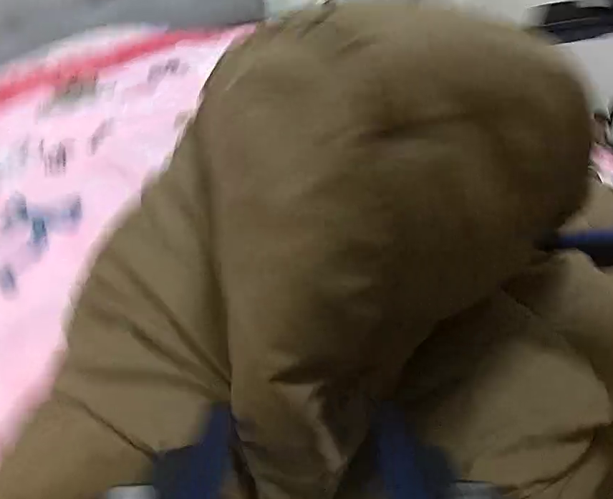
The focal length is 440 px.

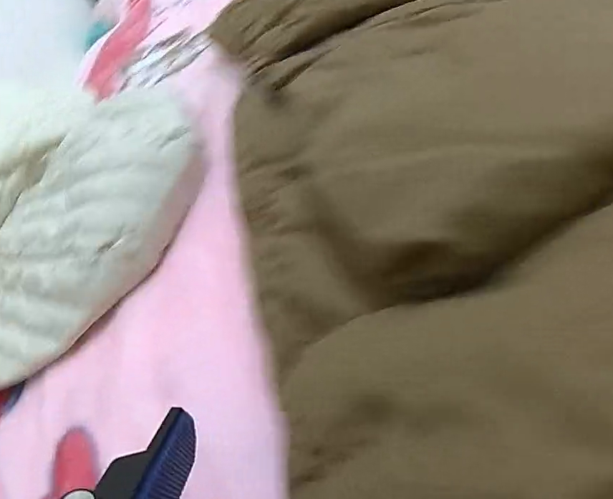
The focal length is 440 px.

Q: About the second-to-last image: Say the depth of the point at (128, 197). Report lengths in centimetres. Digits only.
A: 46.0
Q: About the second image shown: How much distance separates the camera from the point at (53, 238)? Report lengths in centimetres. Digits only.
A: 26.9
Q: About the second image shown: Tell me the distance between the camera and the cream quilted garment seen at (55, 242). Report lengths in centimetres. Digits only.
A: 26.6
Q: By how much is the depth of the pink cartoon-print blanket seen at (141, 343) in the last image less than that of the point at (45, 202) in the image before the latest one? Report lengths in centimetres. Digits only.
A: 24.3
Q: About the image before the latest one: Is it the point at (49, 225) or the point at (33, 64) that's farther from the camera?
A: point at (33, 64)
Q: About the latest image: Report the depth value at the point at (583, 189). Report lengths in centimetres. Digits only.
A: 8.4
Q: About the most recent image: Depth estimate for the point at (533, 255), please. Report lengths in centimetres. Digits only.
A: 8.9
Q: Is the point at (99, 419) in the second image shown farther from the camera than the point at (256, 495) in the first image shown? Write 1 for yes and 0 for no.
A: 1
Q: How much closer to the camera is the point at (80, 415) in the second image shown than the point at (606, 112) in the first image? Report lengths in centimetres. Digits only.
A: 160.5
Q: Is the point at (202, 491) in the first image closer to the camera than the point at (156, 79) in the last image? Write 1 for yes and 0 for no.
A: 1
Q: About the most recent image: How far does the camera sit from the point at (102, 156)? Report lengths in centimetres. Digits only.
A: 28.0
